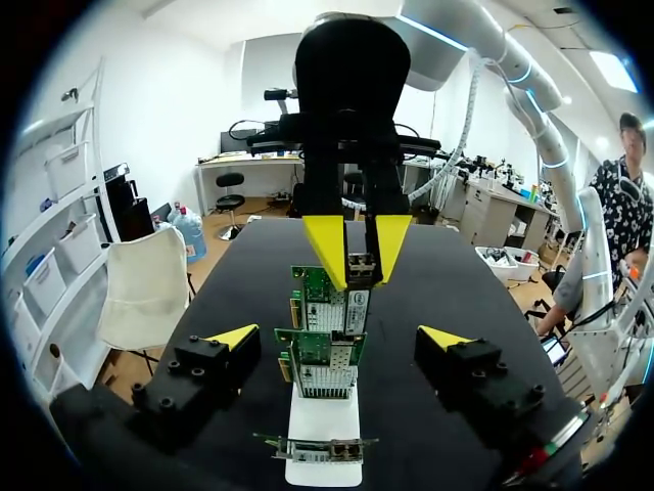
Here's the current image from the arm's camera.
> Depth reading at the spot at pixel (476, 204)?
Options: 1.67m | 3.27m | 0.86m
1.67m
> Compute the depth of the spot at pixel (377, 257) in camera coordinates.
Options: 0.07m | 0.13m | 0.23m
0.13m
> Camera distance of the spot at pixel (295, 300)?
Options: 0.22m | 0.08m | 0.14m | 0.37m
0.22m
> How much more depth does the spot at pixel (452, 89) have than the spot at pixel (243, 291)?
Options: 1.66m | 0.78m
1.66m
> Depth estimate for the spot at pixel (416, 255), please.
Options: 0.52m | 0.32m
0.52m
